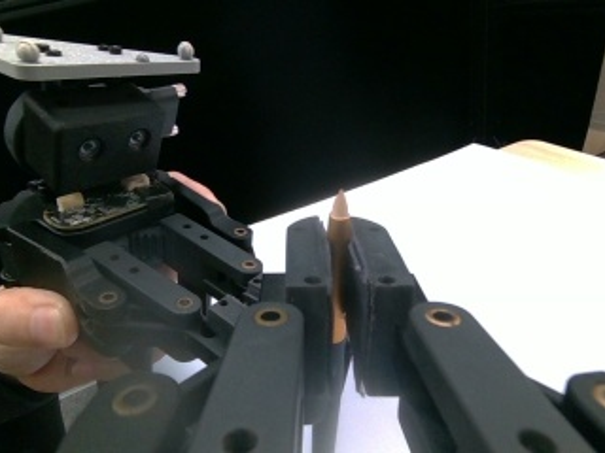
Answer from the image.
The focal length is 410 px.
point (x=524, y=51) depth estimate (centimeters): 124.0
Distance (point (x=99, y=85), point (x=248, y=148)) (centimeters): 94.2
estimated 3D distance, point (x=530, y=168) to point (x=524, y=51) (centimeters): 94.7
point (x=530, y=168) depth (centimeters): 50.8
